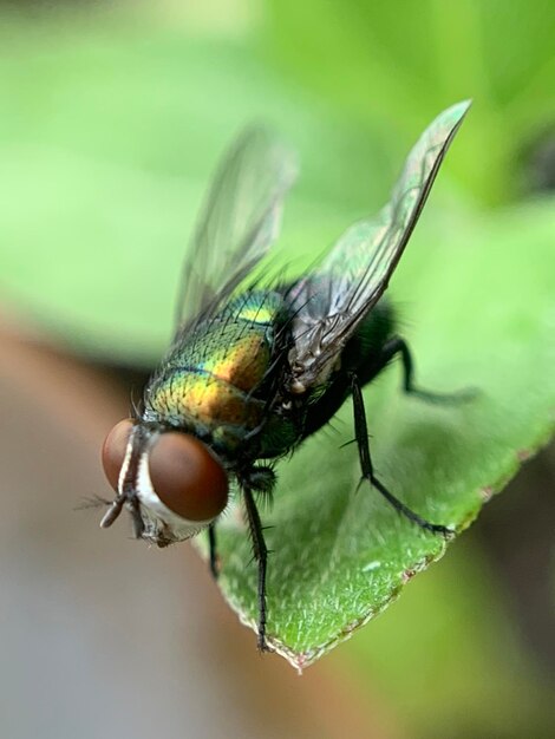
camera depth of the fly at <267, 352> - 3.0 centimetres.
